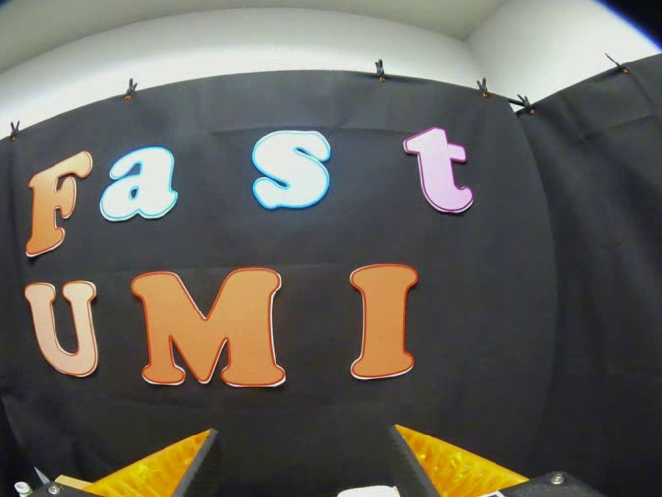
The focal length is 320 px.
Seen from the camera, the spot at x=107, y=122 lies at a depth of 74 centimetres.
The spot at x=32, y=395 and the spot at x=138, y=202 are 76 centimetres apart.
From the spot at x=428, y=282 to the spot at x=282, y=159 it is 49 centimetres.
The spot at x=138, y=202 has a depth from the camera of 70 centimetres.
Measured from the camera, the closer of the spot at x=407, y=383 and the spot at x=250, y=62 is the spot at x=407, y=383.
Seen from the camera, the spot at x=32, y=395 lies at a depth of 56 centimetres.
The spot at x=282, y=159 lies at roughly 77 centimetres from the camera.
